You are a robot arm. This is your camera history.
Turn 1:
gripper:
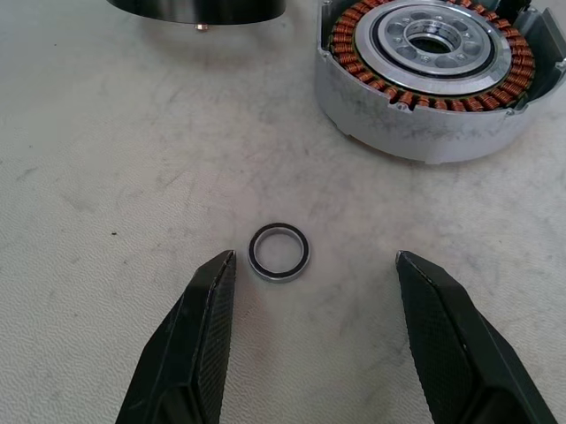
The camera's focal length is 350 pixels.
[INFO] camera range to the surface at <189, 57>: 16.5 cm
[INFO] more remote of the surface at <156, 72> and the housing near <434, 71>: the surface at <156, 72>
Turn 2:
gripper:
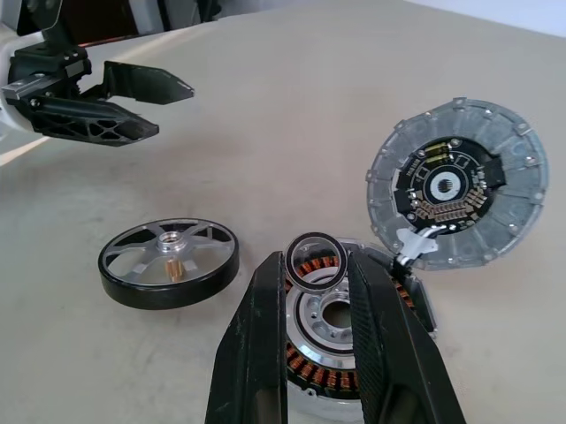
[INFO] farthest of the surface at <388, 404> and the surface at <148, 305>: the surface at <148, 305>
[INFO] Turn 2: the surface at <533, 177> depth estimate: 15.2 cm
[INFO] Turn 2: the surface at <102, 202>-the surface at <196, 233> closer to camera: the surface at <196, 233>
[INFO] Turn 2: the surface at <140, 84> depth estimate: 27.7 cm
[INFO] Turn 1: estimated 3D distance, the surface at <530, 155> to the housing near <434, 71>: 5.3 cm
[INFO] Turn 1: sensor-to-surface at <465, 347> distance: 6.7 cm
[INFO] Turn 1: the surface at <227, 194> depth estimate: 12.5 cm
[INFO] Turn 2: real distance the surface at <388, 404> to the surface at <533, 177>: 14.0 cm
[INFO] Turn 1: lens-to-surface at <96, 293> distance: 10.7 cm
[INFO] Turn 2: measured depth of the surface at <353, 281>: 9.2 cm
